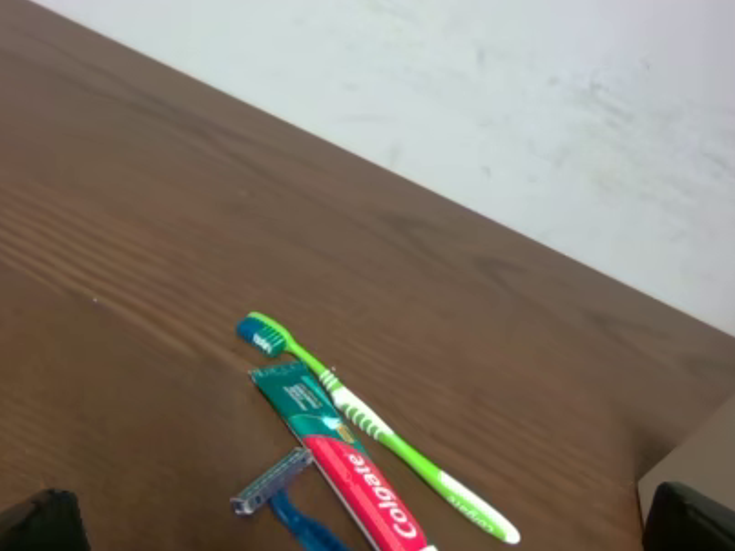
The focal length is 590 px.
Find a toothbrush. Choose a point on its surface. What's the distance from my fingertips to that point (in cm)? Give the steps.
Where the fingertips would meet: at (345, 518), depth ~ 9.5 cm
Toothbrush: at (259, 327), depth ~ 33.3 cm
Forward = object depth - fingertip depth = 33.3 - 9.5 = 23.8 cm
Right of the fingertips ~ -5.1 cm
Down from the fingertips ~ -2.3 cm
Straight-line distance = sqrt(forward**2 + right**2 + down**2) = sqrt(23.8**2 + (-5.1)**2 + (-2.3)**2) = 24.4 cm
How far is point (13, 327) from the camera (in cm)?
28.3
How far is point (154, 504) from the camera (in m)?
0.24
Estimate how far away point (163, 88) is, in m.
0.55
